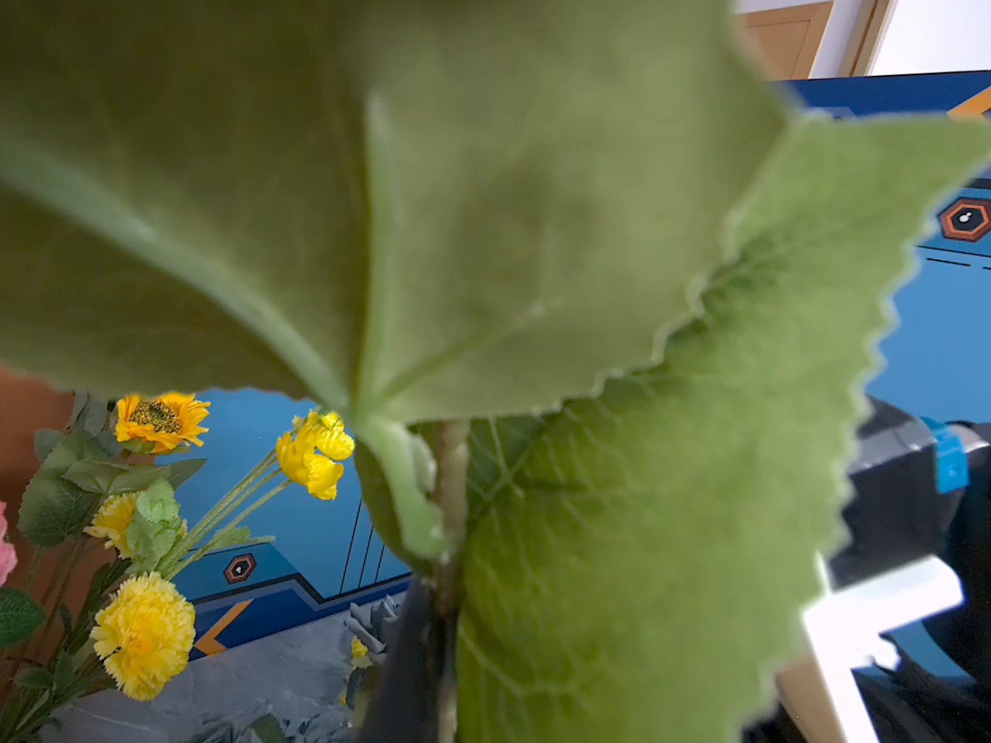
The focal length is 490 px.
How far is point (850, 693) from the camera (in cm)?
11.1
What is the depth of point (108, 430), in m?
0.432
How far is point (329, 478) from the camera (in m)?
0.391
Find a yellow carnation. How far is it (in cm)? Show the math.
Location: (144, 635)
Endpoints: (112, 601), (179, 672)
Size in pixels = sqrt((179 - 112)^2 + (672 - 601)^2) = 98 px
True size ≈ 6.5 cm
Distance from the camera = focal length * true size / size in pixels = 490 * 6.5 / 98 = 32.5 cm
